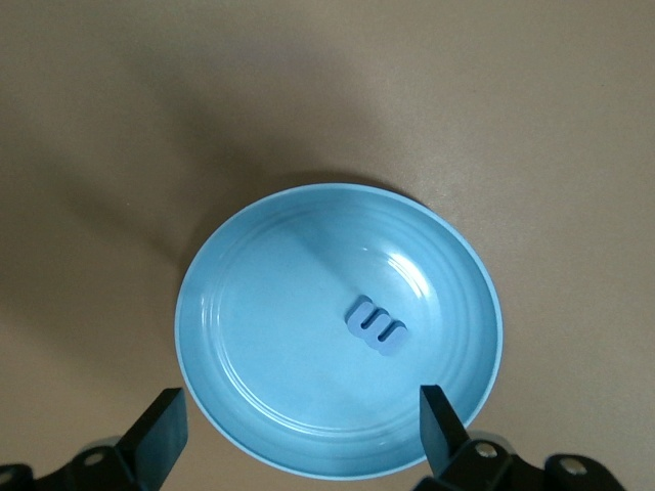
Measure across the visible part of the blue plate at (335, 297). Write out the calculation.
Physical span ≈ 19.4 cm
Edge pixels: (175, 331), (501, 331)
Span in pixels = 501 - 175 = 326 px
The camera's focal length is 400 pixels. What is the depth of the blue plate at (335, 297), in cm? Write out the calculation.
Distance = focal length × physical span / span in pixels = 400 × 19.4 / 326 = 23.8 cm
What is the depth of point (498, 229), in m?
0.240
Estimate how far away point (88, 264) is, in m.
0.259
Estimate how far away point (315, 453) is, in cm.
26.9
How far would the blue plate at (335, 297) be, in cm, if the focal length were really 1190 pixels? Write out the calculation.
Distance = focal length × physical span / span in pixels = 1190 × 19.4 / 326 = 70.8 cm
